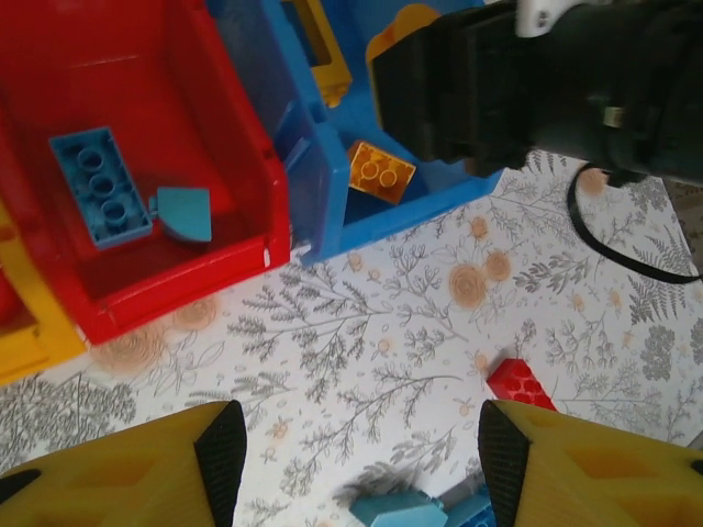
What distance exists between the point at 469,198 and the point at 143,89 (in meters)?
0.24

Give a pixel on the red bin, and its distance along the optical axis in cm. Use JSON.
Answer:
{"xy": [176, 288], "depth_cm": 23.3}

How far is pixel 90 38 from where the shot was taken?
24.8cm

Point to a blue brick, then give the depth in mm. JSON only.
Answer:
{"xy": [99, 184], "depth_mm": 243}

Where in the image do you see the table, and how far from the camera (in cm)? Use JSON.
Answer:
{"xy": [374, 329], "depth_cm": 32.4}

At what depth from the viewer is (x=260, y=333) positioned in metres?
0.29

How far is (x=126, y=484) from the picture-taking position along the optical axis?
6.4 cm

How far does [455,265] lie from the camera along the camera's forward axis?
1.203 feet

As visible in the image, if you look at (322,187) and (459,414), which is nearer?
(322,187)

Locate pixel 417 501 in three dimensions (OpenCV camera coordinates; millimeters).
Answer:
(43, 161, 289)

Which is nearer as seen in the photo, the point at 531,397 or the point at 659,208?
the point at 531,397

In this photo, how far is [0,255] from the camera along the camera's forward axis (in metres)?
0.17

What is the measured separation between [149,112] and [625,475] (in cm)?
30.8

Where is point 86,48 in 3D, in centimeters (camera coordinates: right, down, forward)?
(-16.1, -12.9, 25.3)

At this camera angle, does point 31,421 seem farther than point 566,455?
Yes

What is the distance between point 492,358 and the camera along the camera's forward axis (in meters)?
0.37

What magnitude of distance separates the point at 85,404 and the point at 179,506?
0.22 meters

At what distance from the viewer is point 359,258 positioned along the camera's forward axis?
33.0cm

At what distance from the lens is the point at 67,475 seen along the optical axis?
0.06 metres

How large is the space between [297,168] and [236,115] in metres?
0.04
